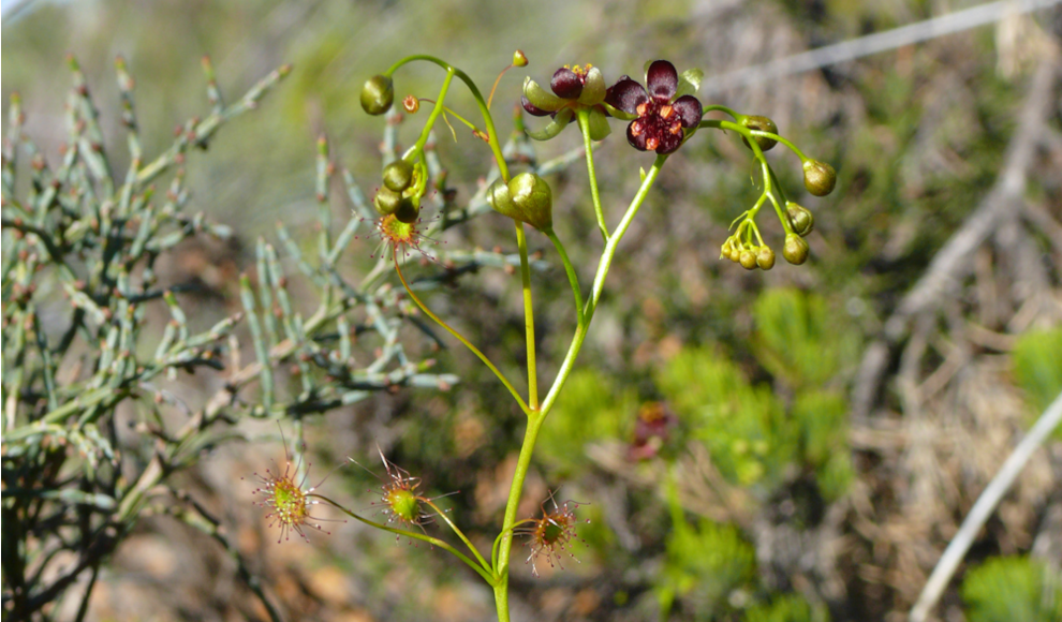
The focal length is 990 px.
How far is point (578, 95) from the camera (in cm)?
11.3
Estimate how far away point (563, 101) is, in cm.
11.4
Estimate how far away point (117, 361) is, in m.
0.156
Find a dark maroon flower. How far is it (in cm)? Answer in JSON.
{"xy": [655, 108], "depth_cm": 11.5}
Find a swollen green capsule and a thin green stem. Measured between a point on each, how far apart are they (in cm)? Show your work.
Swollen green capsule: at (525, 201), depth: about 10.6 cm
Thin green stem: at (602, 281), depth: about 11.3 cm
Difference in the image plane: about 1.2 cm
Depth difference = 11.3 - 10.6 = 0.7 cm
Straight-line distance = sqrt(difference in the image plane^2 + depth difference^2) = sqrt(1.2^2 + 0.7^2) = 1.4 cm
